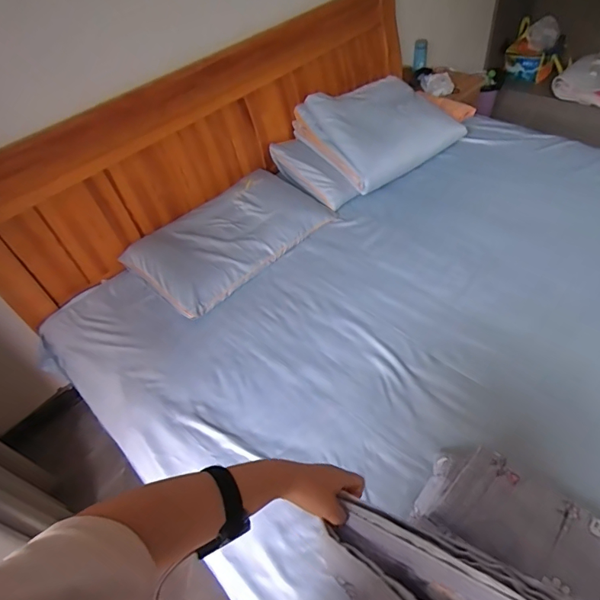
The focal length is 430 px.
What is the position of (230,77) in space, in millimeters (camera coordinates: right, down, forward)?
(-229, -735, 1428)

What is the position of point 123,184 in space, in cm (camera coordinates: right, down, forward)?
(-53.6, -34.9, 131.3)

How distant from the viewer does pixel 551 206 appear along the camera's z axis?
4.959 feet

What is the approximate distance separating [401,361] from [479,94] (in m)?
1.699

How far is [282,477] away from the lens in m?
0.510

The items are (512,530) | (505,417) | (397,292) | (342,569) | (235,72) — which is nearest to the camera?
(342,569)

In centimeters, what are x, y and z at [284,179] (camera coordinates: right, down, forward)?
(-5.6, -44.6, 159.8)

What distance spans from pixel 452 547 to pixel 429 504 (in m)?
0.426

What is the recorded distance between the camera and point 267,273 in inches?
53.64

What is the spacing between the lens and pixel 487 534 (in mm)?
786

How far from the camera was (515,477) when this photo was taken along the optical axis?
80.8cm

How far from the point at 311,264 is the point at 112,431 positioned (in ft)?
2.436

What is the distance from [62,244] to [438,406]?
114.2 centimetres

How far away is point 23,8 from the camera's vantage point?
0.651 m

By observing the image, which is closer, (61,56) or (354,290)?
(61,56)

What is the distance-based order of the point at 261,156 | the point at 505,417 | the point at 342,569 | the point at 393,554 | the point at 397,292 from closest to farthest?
the point at 393,554 < the point at 342,569 < the point at 505,417 < the point at 397,292 < the point at 261,156

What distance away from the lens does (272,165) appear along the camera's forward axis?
1681mm

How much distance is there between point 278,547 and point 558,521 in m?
0.528

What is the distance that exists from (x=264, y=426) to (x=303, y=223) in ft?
2.344

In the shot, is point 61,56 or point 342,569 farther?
point 61,56

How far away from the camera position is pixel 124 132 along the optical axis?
1.226m

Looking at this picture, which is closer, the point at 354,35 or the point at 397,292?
the point at 397,292

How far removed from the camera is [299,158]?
1635 mm
